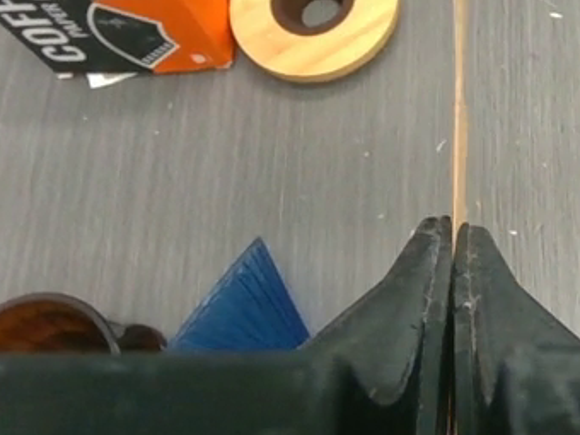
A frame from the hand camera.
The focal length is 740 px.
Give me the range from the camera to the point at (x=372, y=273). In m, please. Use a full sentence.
The distance from the camera to the point at (x=372, y=273) is 0.478 meters.
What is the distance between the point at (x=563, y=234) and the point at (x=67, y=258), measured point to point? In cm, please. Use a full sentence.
The segment joining the point at (x=563, y=234) and the point at (x=67, y=258) has a length of 33.2 centimeters.
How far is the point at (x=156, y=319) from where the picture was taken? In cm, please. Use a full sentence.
The point at (x=156, y=319) lies at roughly 51.5 centimeters from the camera.
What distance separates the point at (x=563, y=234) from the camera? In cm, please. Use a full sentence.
The estimated depth of the point at (x=563, y=234) from the camera is 44.5 centimeters.
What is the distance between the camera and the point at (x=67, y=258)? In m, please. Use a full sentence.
The range from the camera to the point at (x=67, y=258) is 0.547 meters.
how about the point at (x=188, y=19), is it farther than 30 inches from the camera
no
